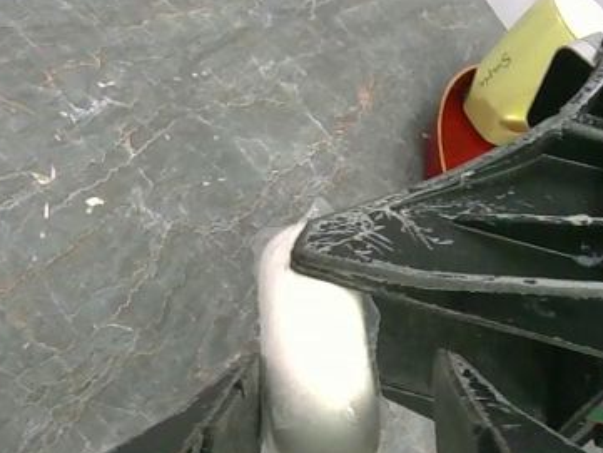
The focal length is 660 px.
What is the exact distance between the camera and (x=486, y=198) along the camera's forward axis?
6.43 inches

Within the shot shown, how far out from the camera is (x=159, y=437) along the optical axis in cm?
9.8

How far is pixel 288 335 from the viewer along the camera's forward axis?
0.469ft

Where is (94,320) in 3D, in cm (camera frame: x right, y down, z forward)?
(-9.2, 4.2, 29.6)

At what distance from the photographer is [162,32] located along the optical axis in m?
0.411

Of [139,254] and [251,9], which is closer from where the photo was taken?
[139,254]

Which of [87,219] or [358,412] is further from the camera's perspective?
[87,219]

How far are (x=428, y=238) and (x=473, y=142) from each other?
0.389 meters

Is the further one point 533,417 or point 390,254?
point 533,417

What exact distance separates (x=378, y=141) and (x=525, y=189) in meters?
0.305

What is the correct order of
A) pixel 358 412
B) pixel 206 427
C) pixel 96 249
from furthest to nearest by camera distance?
pixel 96 249 > pixel 358 412 > pixel 206 427

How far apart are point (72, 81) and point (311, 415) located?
0.278 meters

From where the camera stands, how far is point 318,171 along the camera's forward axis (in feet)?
1.380

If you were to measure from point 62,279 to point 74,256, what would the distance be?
0.013m

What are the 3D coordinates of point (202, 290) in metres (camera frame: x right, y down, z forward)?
(-0.049, 0.032, 0.332)

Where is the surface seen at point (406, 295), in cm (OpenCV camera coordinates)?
(2.4, 1.6, 14.6)

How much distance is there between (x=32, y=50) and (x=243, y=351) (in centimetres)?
18.8

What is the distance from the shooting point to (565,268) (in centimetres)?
15.0

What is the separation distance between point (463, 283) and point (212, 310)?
0.678ft

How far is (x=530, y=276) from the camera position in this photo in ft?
0.484

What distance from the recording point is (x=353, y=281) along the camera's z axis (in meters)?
0.148

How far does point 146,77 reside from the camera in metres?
0.387

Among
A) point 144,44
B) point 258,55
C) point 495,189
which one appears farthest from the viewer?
point 258,55
